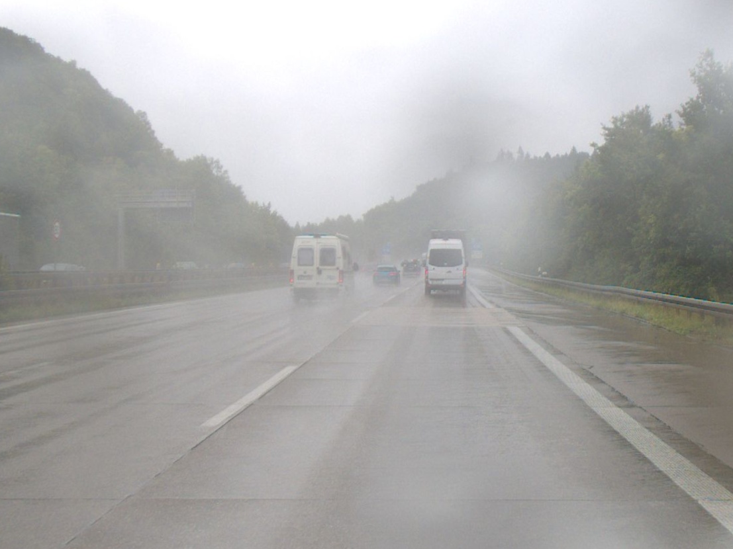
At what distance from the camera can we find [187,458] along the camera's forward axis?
27.9 ft

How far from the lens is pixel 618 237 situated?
2440 inches

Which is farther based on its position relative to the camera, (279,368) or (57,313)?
(57,313)

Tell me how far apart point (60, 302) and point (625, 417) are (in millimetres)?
23503

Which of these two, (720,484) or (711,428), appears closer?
(720,484)

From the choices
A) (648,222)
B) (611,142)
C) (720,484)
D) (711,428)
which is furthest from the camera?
(611,142)

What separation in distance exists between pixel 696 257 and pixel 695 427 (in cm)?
3552

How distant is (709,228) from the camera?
3988cm

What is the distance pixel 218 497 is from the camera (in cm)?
693

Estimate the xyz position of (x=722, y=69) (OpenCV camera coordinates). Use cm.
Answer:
(1444, -797, 4225)

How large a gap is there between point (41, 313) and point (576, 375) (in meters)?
18.3

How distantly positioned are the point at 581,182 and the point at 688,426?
63.8 metres

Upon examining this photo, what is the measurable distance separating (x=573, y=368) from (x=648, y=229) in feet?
115

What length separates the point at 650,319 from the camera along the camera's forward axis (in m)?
26.9

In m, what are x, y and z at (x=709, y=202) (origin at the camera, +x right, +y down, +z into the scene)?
(13.06, -2.60, 39.74)

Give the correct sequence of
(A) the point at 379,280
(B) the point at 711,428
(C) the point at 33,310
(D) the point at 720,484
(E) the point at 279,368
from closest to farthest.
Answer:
(D) the point at 720,484 < (B) the point at 711,428 < (E) the point at 279,368 < (C) the point at 33,310 < (A) the point at 379,280

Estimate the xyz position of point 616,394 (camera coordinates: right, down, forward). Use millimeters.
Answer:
(2948, 1355, 12470)

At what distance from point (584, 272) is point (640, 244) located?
1877 centimetres

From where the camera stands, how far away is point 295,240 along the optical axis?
3805 centimetres

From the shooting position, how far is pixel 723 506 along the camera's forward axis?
6544mm

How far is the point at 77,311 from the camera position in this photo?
31998mm

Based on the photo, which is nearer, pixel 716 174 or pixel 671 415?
pixel 671 415

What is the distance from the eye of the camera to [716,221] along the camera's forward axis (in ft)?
131
